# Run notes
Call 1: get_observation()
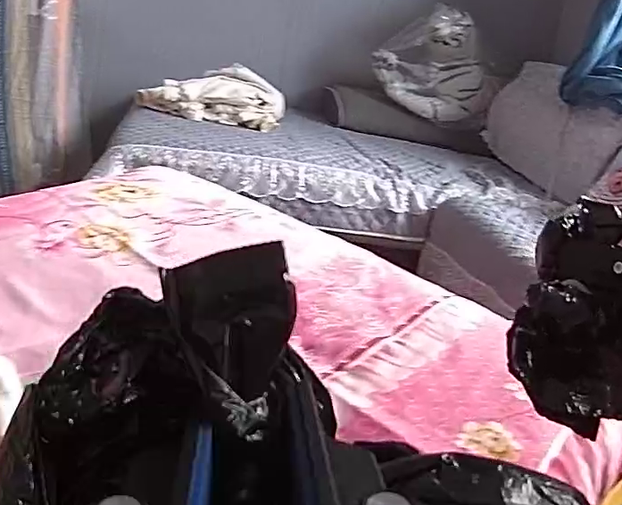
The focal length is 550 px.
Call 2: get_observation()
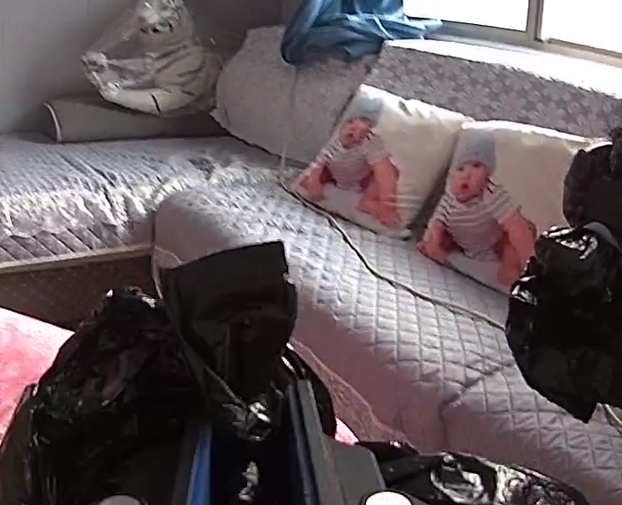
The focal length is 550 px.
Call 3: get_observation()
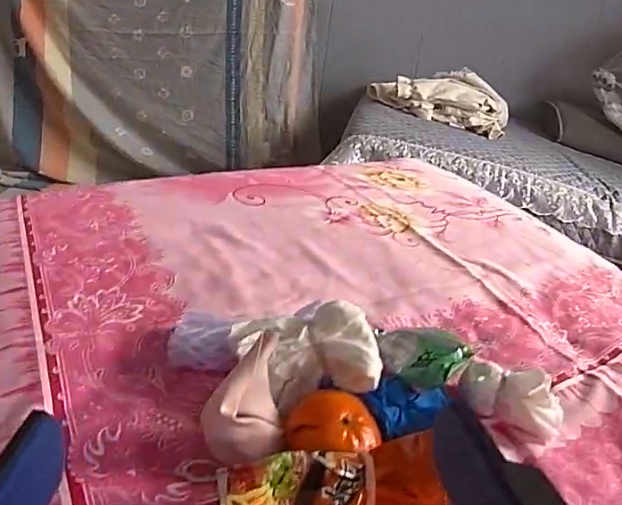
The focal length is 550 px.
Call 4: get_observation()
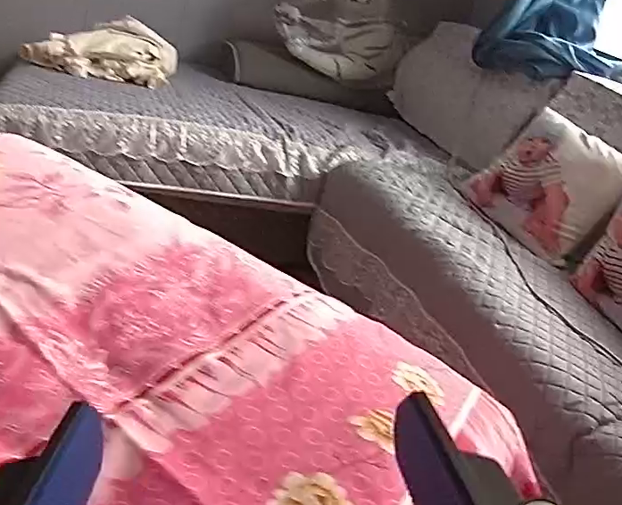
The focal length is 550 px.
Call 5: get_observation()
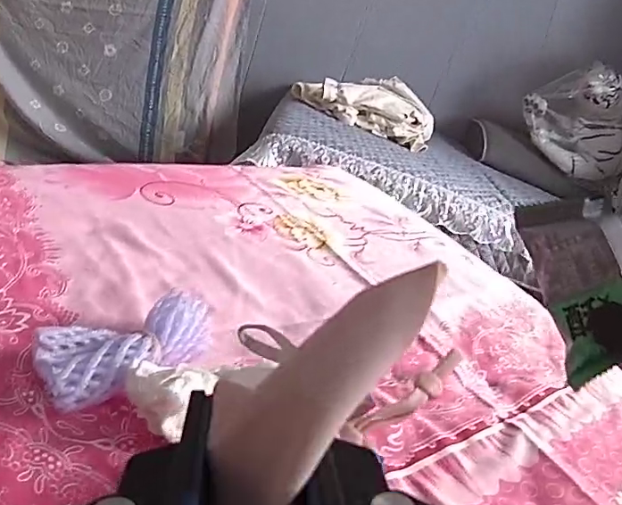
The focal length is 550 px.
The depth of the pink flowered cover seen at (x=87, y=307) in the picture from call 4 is 42.4 cm.
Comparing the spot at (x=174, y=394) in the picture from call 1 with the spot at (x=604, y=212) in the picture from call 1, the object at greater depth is the spot at (x=604, y=212) in the picture from call 1.
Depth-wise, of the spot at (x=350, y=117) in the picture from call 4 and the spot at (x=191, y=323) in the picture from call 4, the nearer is the spot at (x=191, y=323) in the picture from call 4.
